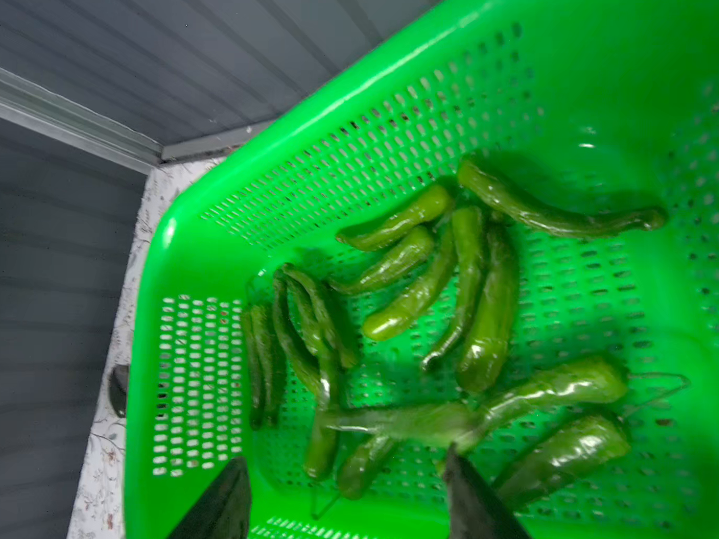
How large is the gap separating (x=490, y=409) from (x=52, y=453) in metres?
0.65

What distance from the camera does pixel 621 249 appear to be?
0.594 feet

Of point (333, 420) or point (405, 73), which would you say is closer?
point (405, 73)

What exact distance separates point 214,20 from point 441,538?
385mm

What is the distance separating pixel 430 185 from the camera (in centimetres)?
22.9

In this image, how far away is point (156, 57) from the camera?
353 millimetres

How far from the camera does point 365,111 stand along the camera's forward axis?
0.19 m

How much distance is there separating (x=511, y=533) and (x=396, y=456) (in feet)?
0.59

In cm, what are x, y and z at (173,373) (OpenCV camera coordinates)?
(-15.2, 7.9, 28.1)

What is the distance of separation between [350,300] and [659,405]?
184 millimetres

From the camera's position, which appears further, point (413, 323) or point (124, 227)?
point (124, 227)

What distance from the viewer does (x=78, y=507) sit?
20.30 inches

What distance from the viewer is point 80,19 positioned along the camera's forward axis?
0.31 metres

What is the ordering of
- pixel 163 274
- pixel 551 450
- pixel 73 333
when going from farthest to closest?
pixel 73 333 > pixel 163 274 > pixel 551 450

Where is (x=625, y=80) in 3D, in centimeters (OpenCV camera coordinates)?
(11.7, -7.8, 15.9)

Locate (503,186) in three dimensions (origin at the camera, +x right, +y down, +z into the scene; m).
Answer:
(0.079, -0.043, 0.196)

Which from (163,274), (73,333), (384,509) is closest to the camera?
(384,509)

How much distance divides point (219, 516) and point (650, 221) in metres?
0.20

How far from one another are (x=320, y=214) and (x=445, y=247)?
0.340ft

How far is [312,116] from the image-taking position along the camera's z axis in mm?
196

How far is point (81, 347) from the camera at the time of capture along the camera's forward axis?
53.3cm

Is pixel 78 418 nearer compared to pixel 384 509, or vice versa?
pixel 384 509

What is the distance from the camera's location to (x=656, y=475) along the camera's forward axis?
0.527 feet
